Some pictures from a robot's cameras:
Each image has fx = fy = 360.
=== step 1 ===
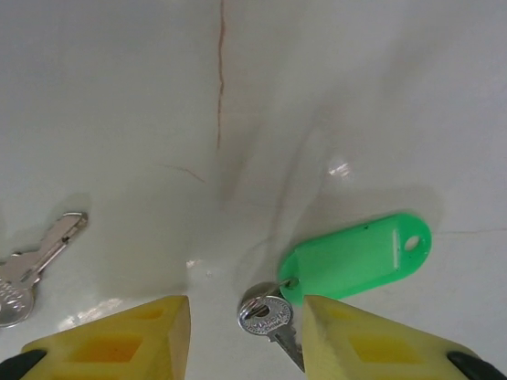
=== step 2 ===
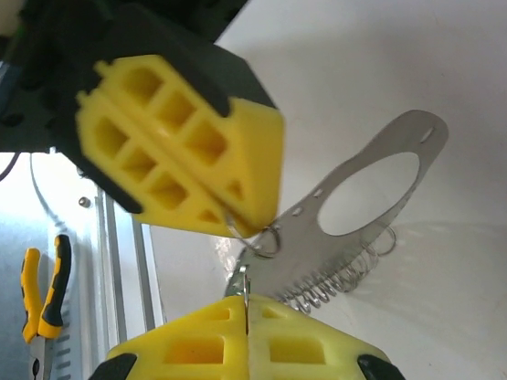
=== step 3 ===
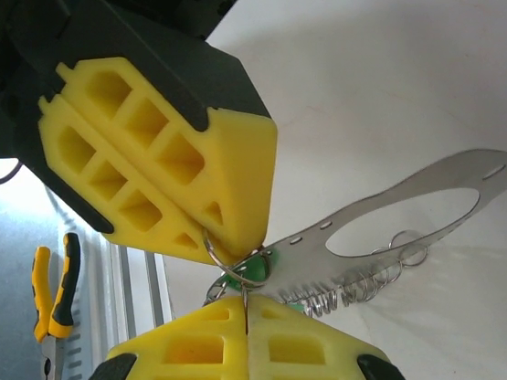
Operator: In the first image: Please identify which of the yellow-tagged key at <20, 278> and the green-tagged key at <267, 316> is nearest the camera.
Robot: the yellow-tagged key
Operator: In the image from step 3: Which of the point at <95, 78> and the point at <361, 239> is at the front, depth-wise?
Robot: the point at <95, 78>
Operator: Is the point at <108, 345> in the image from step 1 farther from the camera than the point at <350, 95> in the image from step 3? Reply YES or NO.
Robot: NO
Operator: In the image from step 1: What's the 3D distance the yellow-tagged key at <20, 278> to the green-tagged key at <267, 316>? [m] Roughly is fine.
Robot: ~0.07 metres
